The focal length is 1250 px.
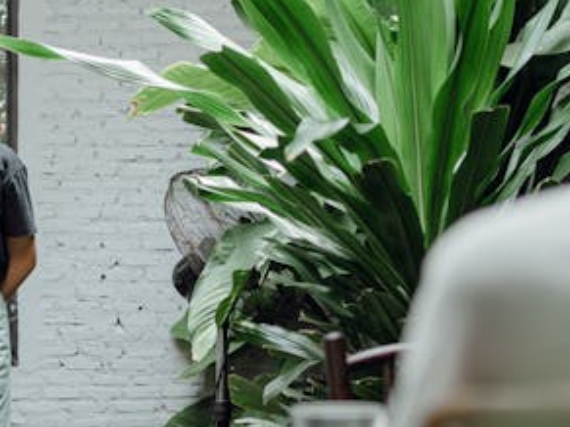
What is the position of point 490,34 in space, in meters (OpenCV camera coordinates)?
(0.34, -0.29, 2.06)

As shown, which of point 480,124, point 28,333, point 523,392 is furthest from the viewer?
point 28,333

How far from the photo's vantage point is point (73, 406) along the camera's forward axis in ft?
17.8

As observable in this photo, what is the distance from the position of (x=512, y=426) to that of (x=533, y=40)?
1.83 meters

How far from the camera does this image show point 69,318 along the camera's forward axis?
5.45 m

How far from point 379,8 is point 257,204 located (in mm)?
689

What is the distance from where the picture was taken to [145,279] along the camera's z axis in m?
5.48

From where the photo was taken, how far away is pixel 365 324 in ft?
7.33

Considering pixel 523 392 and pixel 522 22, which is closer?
pixel 523 392

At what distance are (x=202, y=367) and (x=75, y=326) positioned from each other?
59cm

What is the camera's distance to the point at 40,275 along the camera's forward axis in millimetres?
5435

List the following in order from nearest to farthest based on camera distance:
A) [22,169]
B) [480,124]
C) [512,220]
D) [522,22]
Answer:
[512,220], [480,124], [522,22], [22,169]

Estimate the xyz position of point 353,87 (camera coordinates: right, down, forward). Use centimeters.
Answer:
(12, -22, 218)

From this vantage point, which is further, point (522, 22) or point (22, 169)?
point (22, 169)

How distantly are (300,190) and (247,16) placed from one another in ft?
1.01

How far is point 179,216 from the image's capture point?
4939 millimetres

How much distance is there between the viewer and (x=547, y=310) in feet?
1.63

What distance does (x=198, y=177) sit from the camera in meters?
2.64

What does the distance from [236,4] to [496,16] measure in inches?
18.0

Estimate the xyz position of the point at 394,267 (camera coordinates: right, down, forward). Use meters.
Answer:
(0.19, 0.09, 2.12)

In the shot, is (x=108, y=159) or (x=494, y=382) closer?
(x=494, y=382)

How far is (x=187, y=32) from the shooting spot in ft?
7.35

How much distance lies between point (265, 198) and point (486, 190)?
0.39 metres
